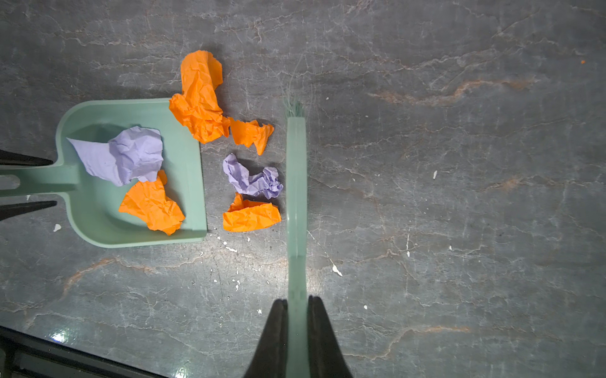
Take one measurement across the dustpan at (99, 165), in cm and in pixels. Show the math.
Real size ≈ 14.4 cm
Opposite edges: (95, 101), (106, 247)
Size in the image = √((106 − 95)² + (247 − 101)²) = 146 px
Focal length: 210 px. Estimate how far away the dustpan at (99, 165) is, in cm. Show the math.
Depth = focal length × real size ÷ size in the image = 210 × 14.4 ÷ 146 = 20.7 cm
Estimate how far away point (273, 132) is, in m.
0.234
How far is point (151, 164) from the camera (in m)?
0.231
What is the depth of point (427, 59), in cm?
22.5
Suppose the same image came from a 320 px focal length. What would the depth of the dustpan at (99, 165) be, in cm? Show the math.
Depth = focal length × real size ÷ size in the image = 320 × 14.4 ÷ 146 = 31.6 cm
